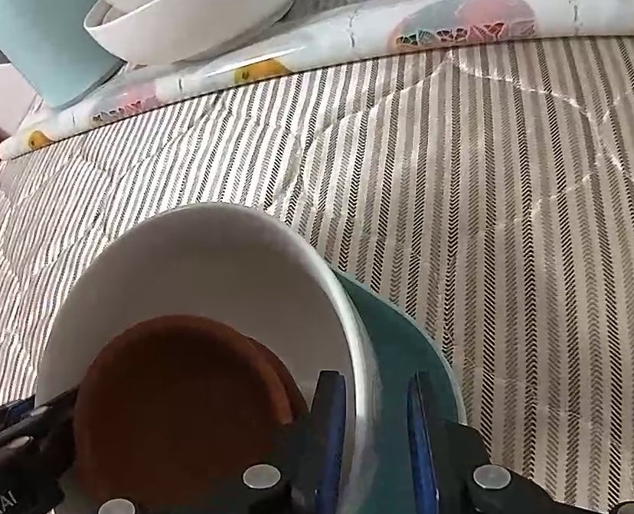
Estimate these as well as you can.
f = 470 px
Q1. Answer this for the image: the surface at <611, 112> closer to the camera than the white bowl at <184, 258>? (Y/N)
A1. N

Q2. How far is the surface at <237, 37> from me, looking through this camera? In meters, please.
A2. 0.285

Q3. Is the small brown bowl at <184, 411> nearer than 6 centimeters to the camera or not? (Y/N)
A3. N

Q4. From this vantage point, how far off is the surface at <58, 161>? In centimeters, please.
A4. 37.1

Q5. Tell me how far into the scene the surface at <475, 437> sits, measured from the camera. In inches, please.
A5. 3.6

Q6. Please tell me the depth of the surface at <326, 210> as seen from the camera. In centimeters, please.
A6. 22.6

